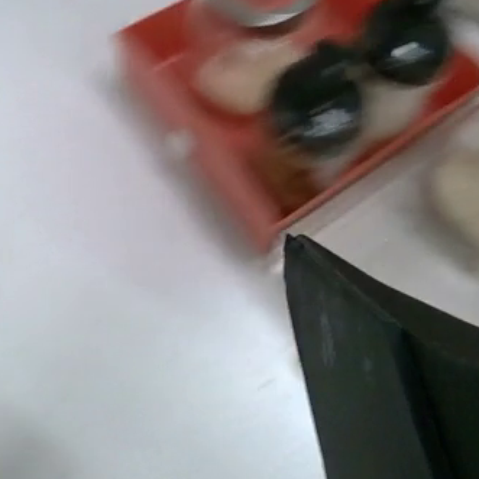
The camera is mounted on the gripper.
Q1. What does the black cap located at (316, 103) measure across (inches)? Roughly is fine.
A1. About 2 in across.

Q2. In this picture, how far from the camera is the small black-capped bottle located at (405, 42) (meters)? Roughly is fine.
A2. Depth: 0.33 m.

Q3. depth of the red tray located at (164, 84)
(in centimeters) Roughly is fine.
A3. The depth is 38 cm.

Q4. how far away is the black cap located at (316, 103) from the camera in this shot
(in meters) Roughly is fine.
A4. The camera is 0.31 m from the black cap located at (316, 103).

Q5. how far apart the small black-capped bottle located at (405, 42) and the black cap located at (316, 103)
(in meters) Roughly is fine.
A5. Somewhere around 0.07 m.

